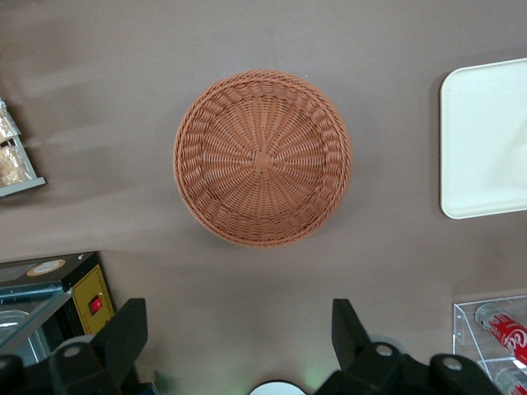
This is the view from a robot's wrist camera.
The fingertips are 433 mm off the table.
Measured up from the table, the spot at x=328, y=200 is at 44 mm.
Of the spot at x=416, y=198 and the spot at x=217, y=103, the spot at x=416, y=198 is lower.
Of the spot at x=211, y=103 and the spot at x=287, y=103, the spot at x=287, y=103 is lower.
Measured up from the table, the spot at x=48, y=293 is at 122 mm.
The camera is 576 mm above the table.
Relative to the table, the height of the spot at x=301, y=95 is 47 mm.
